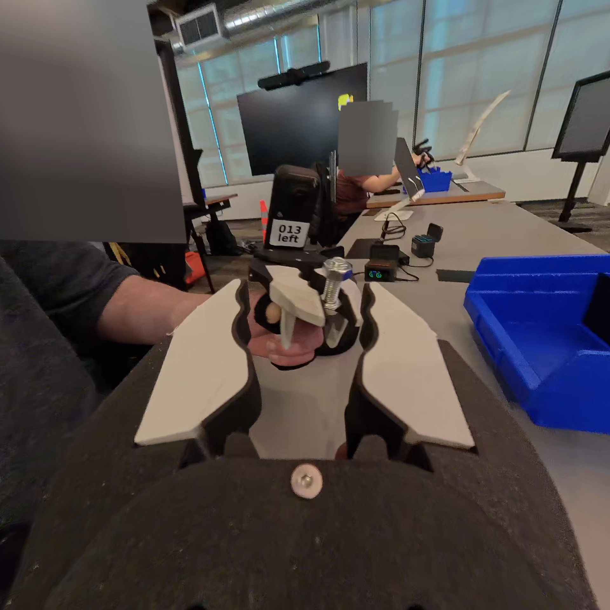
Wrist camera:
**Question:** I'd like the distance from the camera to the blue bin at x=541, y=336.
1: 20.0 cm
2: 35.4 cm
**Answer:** 2: 35.4 cm

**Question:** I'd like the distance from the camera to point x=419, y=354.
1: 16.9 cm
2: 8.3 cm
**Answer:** 2: 8.3 cm

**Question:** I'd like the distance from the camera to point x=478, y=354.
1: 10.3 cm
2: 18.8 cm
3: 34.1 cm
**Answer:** 3: 34.1 cm

